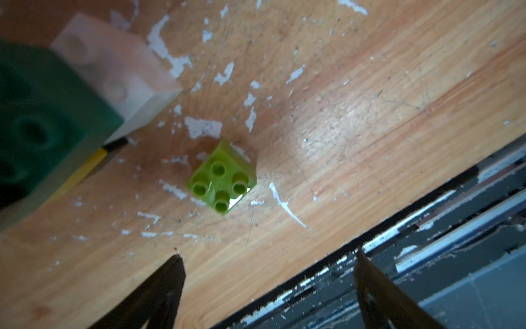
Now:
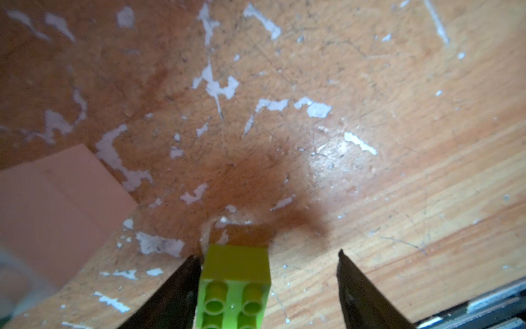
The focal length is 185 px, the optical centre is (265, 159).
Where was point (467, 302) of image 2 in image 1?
[475, 167]
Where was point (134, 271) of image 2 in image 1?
[186, 157]
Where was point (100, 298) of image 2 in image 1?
[163, 186]
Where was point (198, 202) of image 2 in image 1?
[228, 82]
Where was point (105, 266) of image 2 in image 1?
[164, 153]
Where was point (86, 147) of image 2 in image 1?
[141, 41]
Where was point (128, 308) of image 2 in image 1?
[185, 195]
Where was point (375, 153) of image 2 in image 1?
[366, 13]
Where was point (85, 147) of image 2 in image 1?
[141, 40]
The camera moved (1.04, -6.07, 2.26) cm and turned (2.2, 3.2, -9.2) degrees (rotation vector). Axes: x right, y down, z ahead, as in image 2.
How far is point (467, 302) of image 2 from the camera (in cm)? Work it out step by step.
Match in image 1: (475, 167)
Lens distortion: small, but non-square pixels can throw off triangulation
Estimated depth ≈ 13.8 cm
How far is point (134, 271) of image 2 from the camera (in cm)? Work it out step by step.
Match in image 1: (186, 157)
Lens distortion: small, but non-square pixels can throw off triangulation
Estimated depth ≈ 9.6 cm
